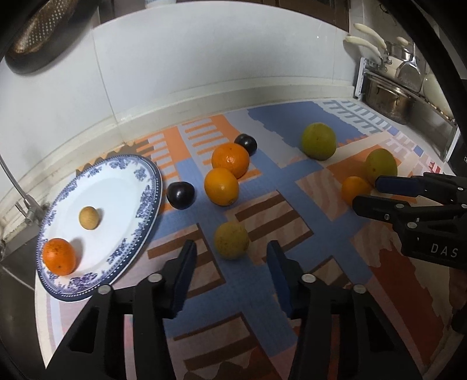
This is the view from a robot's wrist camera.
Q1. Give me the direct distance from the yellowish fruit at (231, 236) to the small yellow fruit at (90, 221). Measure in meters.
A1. Around 0.154 meters.

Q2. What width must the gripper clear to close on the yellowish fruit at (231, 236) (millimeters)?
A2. Just about 25 millimeters.

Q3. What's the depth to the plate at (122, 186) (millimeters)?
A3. It's 199 millimeters away.

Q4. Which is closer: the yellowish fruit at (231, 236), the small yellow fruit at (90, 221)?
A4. The yellowish fruit is nearer.

